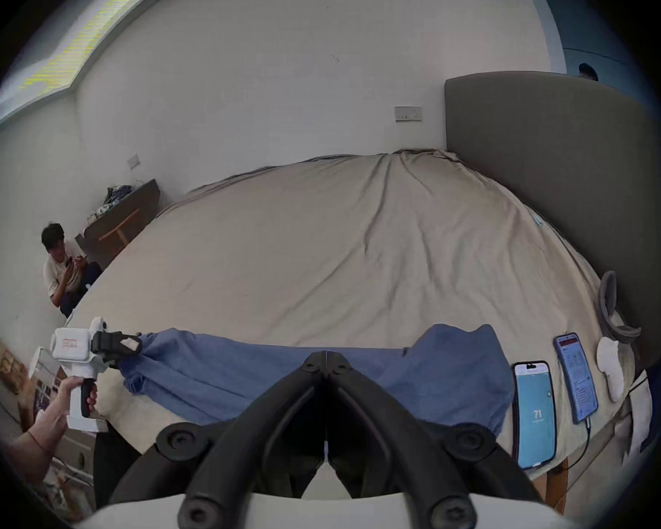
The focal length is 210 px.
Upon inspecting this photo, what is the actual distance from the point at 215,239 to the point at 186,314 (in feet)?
1.05

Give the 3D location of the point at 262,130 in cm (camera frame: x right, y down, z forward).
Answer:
(-43.8, -87.1, 113.9)

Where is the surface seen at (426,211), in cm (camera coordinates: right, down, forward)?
(27.9, -15.4, 55.8)

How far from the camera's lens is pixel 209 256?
1.812ft

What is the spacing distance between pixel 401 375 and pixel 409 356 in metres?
0.03

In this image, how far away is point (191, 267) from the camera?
52.3 centimetres

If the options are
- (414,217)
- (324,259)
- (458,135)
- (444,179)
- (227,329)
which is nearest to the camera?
(227,329)

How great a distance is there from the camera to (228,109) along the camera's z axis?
3.350 ft

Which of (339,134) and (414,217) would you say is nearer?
(414,217)

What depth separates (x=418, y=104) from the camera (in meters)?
0.98

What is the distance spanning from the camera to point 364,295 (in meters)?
0.36

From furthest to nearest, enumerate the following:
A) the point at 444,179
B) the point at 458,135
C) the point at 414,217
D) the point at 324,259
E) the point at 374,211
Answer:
the point at 458,135 > the point at 444,179 > the point at 374,211 > the point at 414,217 > the point at 324,259

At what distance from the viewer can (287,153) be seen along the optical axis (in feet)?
4.09

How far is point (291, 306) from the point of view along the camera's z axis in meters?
0.37

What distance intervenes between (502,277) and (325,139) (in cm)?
123.8

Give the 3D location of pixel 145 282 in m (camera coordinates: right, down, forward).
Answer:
(-0.614, 0.056, 0.516)

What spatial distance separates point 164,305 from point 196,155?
1.34 meters

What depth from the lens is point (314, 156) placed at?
1256 millimetres

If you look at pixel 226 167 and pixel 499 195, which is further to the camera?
pixel 226 167

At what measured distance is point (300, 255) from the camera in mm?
481

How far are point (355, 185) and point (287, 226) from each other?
0.35m

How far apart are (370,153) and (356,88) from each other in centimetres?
43.6

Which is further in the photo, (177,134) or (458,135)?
(177,134)
